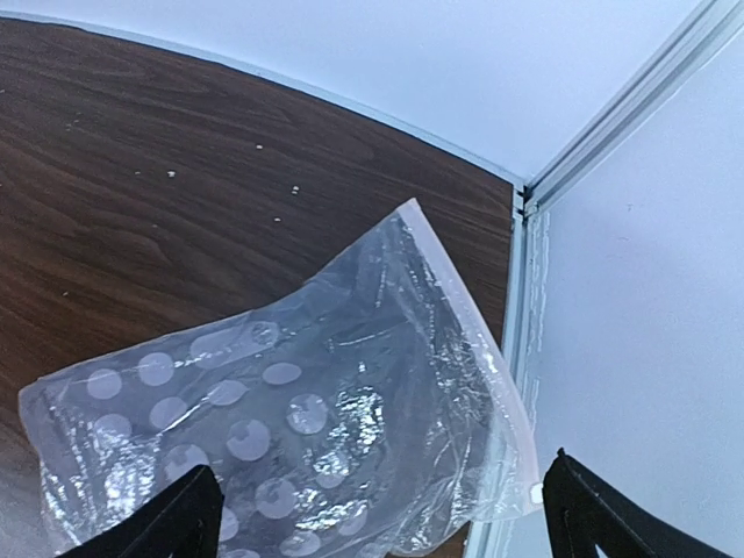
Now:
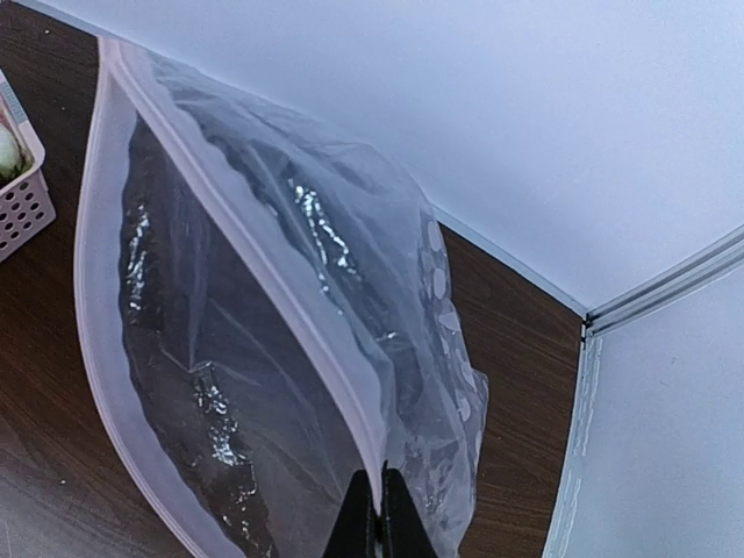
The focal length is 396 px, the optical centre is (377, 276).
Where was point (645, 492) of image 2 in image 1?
[617, 385]
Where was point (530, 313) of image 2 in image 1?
[434, 176]
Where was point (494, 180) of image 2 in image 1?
[358, 34]
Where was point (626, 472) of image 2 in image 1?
[589, 363]
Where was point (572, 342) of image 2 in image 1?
[499, 209]
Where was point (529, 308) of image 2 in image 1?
[432, 171]
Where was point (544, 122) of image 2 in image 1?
out of view
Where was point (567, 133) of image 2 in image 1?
out of view
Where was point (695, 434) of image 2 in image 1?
[674, 291]
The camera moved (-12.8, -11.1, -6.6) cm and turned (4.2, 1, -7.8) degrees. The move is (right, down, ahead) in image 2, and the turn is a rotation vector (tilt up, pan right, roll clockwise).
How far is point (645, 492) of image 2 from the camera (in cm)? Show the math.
Match in image 1: (617, 385)
Lens distortion: too large to triangulate
Depth by eye ≈ 31.7 cm
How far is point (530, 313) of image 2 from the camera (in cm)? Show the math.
Match in image 1: (434, 176)
Lens distortion: too large to triangulate
Depth by eye ≈ 46.5 cm
